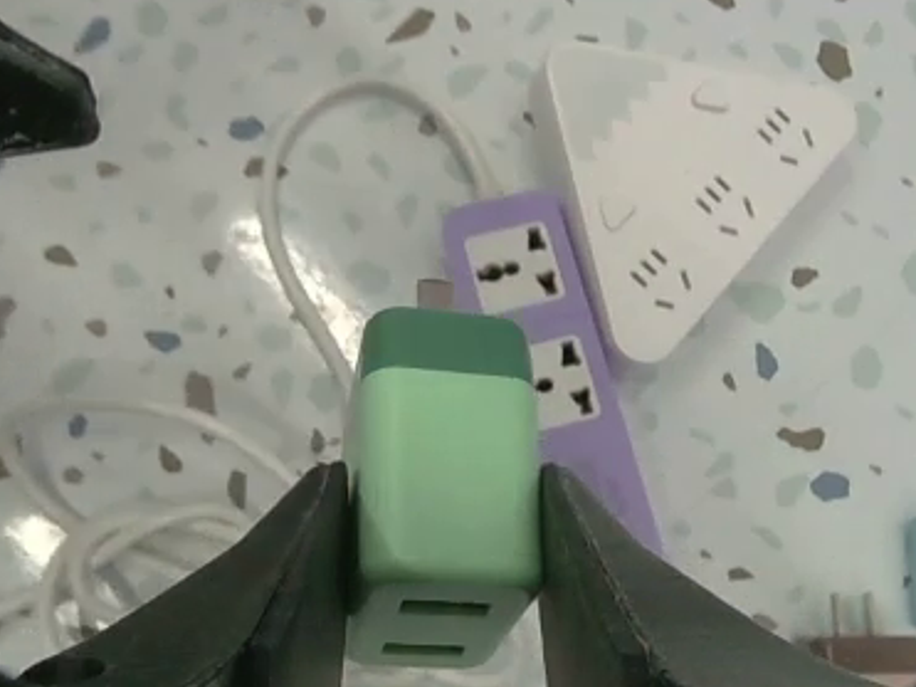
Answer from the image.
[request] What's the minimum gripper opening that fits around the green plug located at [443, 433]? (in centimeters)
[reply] roughly 2.5 cm
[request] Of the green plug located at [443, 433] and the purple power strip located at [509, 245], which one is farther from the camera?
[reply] The purple power strip is farther.
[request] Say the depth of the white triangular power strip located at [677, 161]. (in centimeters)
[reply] That's 38.8 cm.
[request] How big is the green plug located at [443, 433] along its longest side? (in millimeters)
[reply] I'd put the green plug located at [443, 433] at 55 mm.
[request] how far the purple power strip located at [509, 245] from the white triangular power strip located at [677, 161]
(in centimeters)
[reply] The distance is about 7.5 cm.
